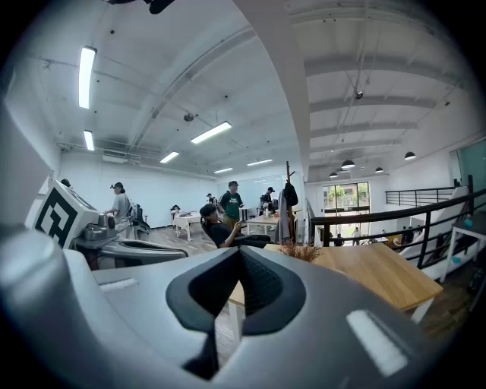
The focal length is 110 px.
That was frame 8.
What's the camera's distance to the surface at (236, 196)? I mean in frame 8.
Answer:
8.7ft
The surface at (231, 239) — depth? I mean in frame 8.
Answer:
4.9ft
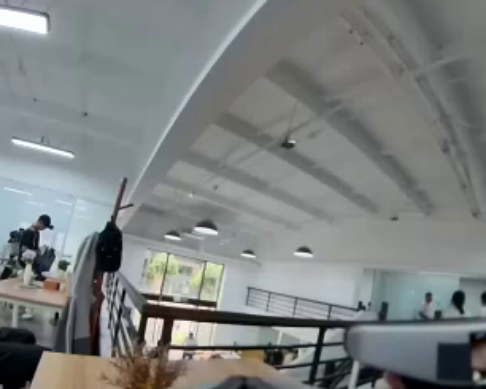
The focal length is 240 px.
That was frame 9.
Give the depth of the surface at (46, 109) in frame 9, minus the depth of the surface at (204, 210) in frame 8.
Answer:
6.8ft
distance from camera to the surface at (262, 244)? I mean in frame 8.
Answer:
5.1ft
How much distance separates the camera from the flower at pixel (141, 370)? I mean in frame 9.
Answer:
1.5ft
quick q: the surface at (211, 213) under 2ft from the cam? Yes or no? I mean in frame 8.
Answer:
no
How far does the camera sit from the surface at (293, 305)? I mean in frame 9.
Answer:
19.1ft
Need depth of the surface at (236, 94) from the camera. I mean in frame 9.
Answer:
4.1ft
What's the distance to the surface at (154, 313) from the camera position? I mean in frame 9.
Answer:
3.6ft
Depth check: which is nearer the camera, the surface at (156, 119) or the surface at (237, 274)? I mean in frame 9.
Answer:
the surface at (156, 119)
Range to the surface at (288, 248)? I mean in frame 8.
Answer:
1.9ft
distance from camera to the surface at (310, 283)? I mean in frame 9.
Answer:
19.7ft
